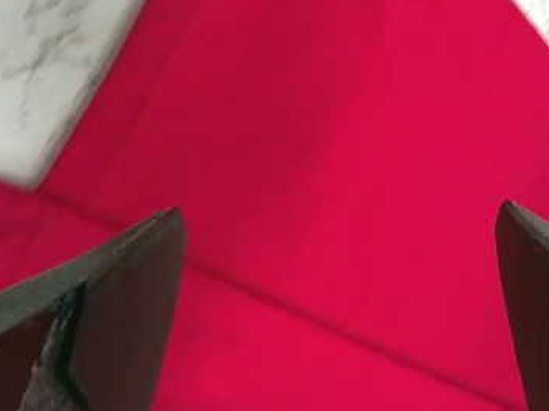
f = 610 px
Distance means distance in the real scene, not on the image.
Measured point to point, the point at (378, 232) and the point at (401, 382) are 8.9 centimeters apart.
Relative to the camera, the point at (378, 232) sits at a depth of 30.9 centimeters.
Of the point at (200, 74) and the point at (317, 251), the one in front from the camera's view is the point at (200, 74).
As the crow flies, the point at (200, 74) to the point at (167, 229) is 12.3 centimeters.
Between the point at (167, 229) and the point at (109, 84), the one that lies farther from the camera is the point at (109, 84).
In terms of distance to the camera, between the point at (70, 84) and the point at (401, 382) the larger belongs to the point at (401, 382).
